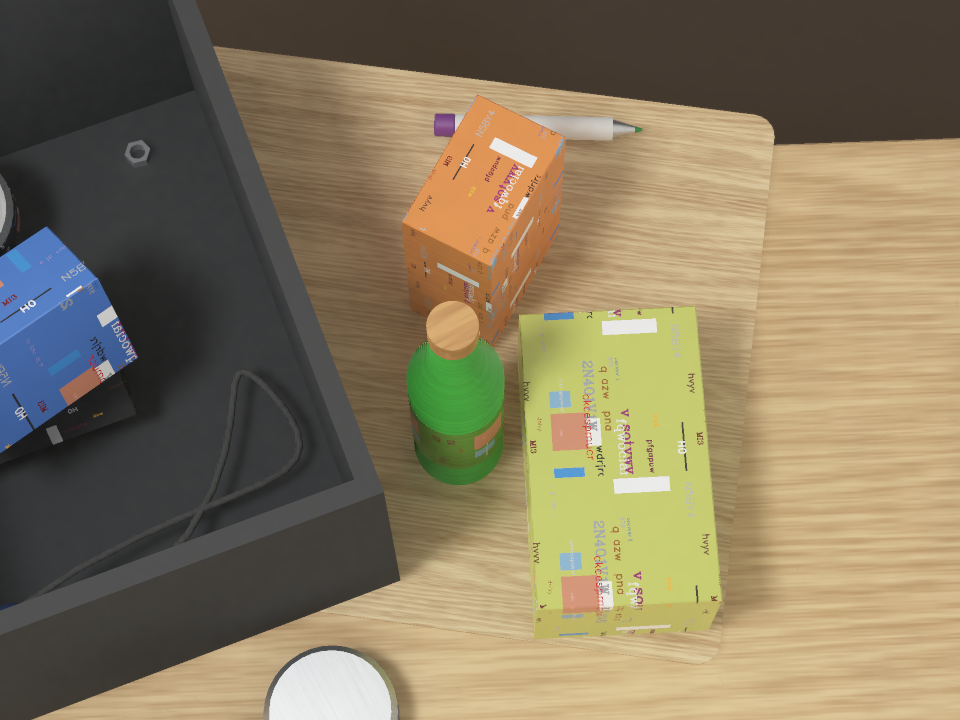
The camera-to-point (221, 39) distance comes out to 6.6 feet.
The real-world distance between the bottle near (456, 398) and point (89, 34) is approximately 1.2 feet.
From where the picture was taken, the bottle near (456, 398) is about 4.1 feet away.
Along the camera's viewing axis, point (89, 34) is 4.5 feet out.
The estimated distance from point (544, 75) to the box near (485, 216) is 2.8 feet.
